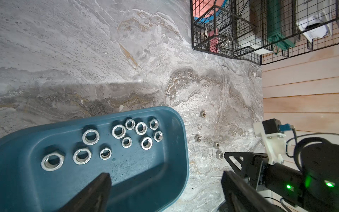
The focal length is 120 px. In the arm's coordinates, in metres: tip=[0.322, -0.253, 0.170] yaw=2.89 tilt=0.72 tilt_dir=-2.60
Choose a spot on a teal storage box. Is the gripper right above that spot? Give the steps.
Teal storage box: pixel (139, 176)
Going straight down, the gripper lands at: (125, 139)
Gap right in the image ≈ 0.031 m
Gap up in the image ≈ -0.076 m
Image right, in the arm's axes = (cos(yaw), sin(yaw)) = (cos(2.89), sin(2.89)) = (-0.969, 0.249)
Image up, in the arm's axes = (-sin(yaw), cos(yaw)) = (-0.249, -0.969)
Move = gap right × image right + gap up × image up = 0.031 × (-0.969, 0.249) + (-0.076) × (-0.249, -0.969) = (-0.011, 0.081) m
New position = tip + move = (0.322, -0.253) + (-0.011, 0.081) = (0.311, -0.172) m
Distance to move = √((-0.011)² + 0.081²) = 0.082 m
Lined up (within 0.02 m)? 0.082 ≥ 0.02, so no
